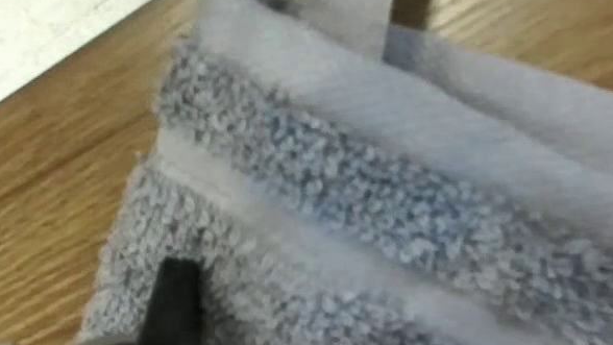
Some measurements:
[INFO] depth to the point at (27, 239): 7.8 in
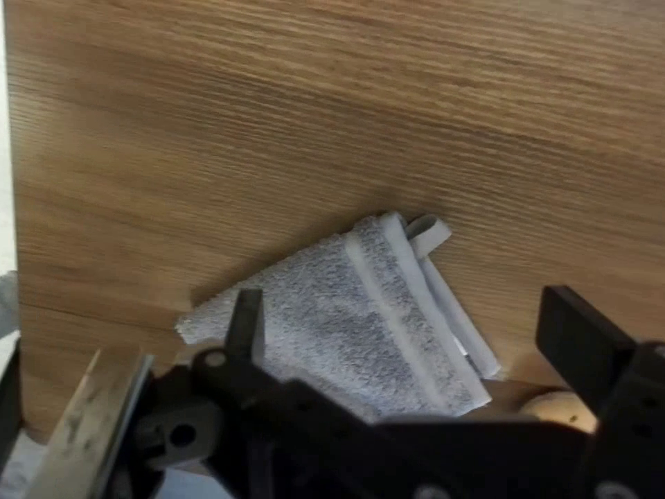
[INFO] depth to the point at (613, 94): 12.1 in
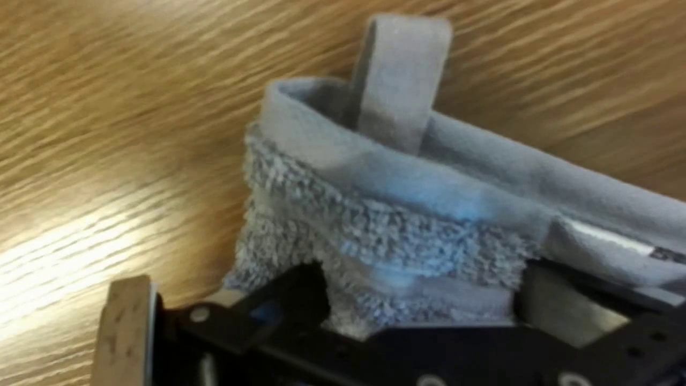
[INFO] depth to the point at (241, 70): 4.8 in
